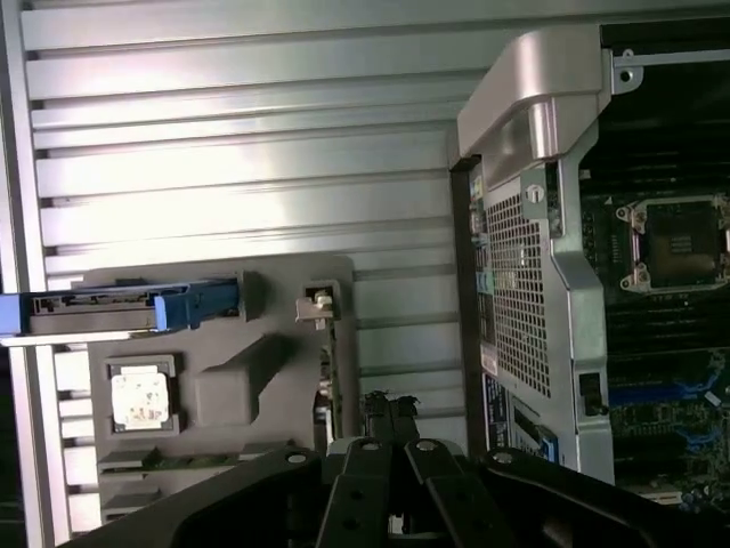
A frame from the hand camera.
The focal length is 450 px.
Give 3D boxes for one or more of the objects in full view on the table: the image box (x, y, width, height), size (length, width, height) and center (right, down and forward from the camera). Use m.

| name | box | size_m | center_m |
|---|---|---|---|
| silver computer case | [457, 25, 157, 457] | [0.204, 0.047, 0.167] | [0.098, -0.010, 0.287] |

